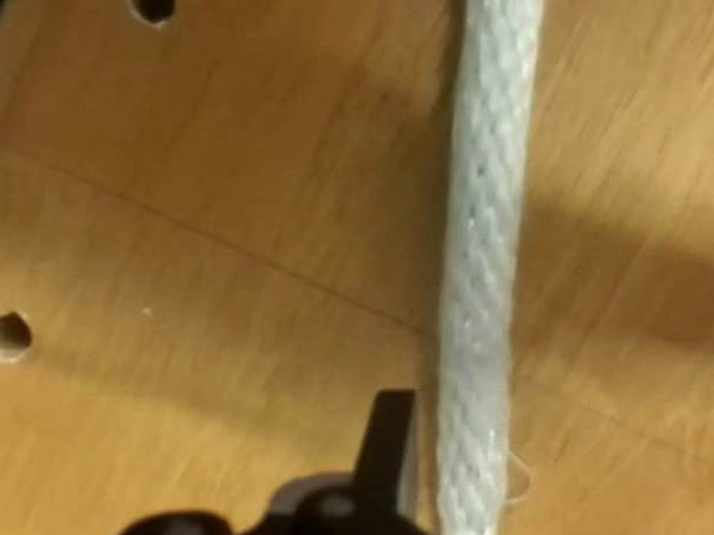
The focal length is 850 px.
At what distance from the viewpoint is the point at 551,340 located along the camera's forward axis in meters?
0.20

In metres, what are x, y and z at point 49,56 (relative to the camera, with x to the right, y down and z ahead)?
(-0.061, -0.043, 0.190)

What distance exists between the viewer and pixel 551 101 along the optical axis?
18.8cm

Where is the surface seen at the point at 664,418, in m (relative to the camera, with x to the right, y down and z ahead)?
(0.076, 0.037, 0.202)

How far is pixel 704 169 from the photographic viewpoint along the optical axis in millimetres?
189

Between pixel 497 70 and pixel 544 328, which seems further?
pixel 544 328

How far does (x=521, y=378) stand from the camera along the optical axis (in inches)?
7.92

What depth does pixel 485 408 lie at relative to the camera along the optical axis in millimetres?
191

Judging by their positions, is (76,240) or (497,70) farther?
(76,240)

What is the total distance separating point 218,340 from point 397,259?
45mm

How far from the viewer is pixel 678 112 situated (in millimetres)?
187

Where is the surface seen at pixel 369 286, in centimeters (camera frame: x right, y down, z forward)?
(0.3, 0.5, 19.8)

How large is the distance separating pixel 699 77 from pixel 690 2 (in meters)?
0.02

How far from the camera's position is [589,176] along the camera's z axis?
0.625ft

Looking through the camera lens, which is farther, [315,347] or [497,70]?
[315,347]

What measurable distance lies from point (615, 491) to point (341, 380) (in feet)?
0.25

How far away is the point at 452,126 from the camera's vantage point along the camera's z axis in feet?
0.62

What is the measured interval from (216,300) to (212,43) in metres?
0.06

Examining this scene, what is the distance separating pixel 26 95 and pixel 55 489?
0.295 feet

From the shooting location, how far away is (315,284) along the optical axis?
0.651 ft

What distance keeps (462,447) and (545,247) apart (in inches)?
1.97
